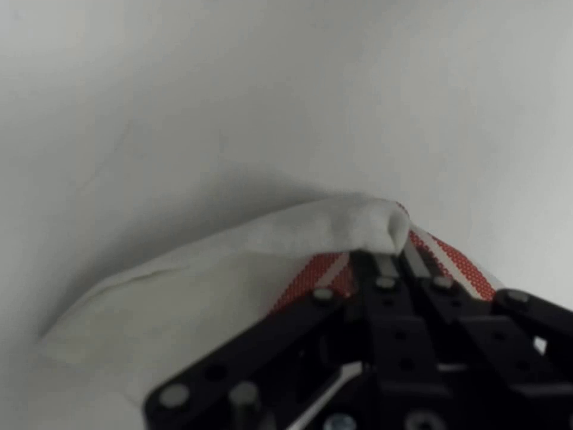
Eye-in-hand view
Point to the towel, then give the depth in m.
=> (305, 229), 0.170 m
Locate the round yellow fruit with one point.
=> I can't answer that: there isn't a round yellow fruit in the photo.
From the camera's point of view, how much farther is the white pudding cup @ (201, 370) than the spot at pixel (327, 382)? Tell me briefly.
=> There isn't a white pudding cup in this view.
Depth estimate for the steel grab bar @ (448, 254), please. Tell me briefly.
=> This photo doesn't show any steel grab bar.
